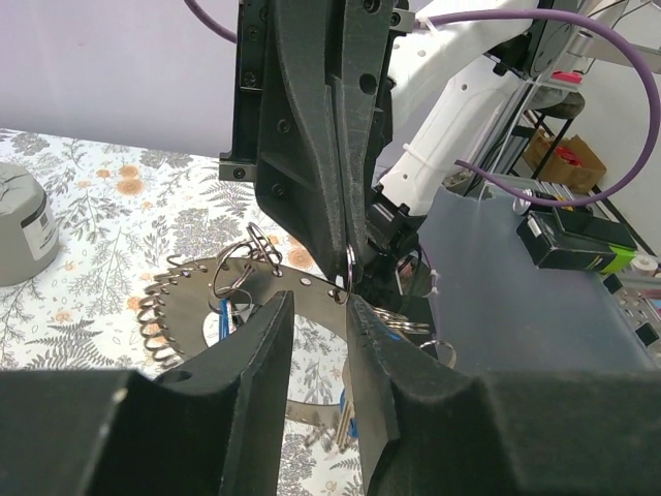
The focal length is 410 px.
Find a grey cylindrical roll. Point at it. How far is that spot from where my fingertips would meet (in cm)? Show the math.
Where the fingertips would meet: pixel (318, 300), depth ≈ 14.9 cm
Grey cylindrical roll: pixel (28, 227), depth ≈ 46.6 cm
Forward = object depth - fingertip depth = 46.6 - 14.9 = 31.7 cm
Right of the fingertips ≈ -34.1 cm
Down from the fingertips ≈ -4.6 cm
Distance = √(forward² + right² + down²) = √(31.7² + (-34.1)² + (-4.6)²) = 46.8 cm
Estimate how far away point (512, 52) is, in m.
0.41
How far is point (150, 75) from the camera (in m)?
0.68
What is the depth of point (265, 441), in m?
0.09
